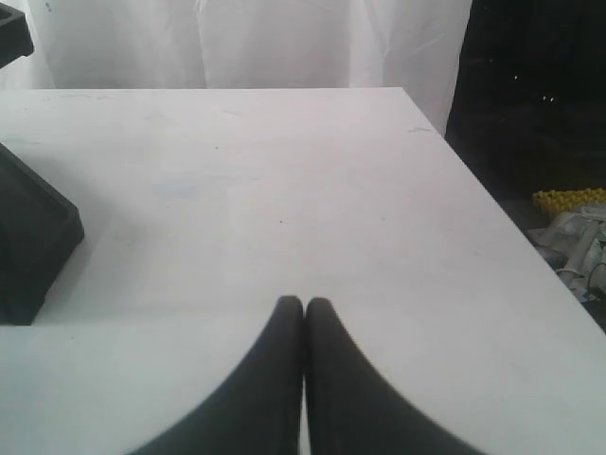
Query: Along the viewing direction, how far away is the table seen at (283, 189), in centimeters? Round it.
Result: 48
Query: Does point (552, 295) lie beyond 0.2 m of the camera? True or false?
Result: True
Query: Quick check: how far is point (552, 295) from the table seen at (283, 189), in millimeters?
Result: 256
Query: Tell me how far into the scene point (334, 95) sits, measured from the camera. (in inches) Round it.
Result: 28
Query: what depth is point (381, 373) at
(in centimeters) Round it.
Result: 29
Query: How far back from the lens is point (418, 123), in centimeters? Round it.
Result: 63
